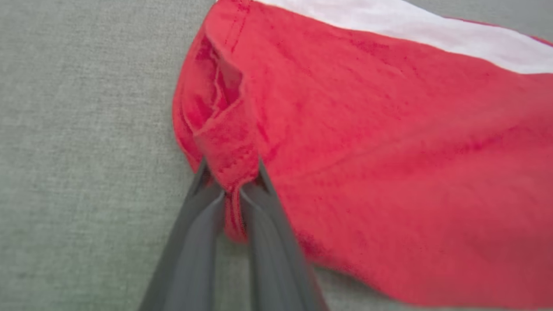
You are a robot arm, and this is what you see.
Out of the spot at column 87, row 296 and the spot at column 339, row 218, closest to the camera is the spot at column 87, row 296.
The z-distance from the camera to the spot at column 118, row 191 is 0.100 meters.
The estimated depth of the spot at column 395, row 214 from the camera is 0.120 meters.
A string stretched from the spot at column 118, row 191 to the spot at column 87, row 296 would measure 0.034 meters.
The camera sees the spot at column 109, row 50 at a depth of 0.130 meters.
